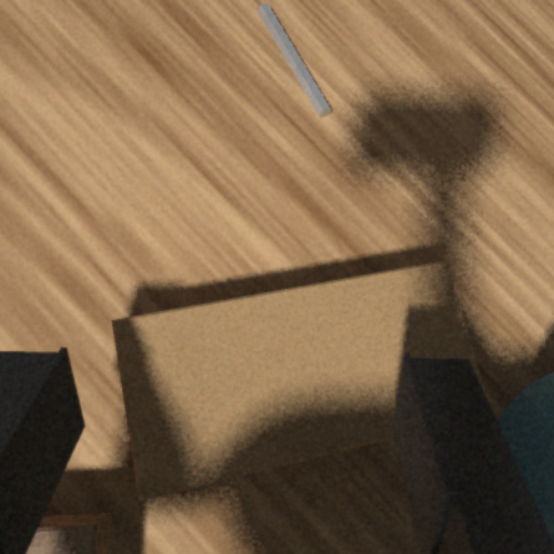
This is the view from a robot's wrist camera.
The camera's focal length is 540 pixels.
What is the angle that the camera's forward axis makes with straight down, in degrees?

About 18°.

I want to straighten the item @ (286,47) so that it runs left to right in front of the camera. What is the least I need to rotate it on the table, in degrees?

About 62°.

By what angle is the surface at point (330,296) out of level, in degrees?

About 0°.

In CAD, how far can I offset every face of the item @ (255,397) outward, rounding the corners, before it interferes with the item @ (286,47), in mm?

About 65 millimetres.

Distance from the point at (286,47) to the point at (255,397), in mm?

About 126 millimetres.

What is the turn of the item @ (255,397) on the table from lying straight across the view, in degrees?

About 12°.

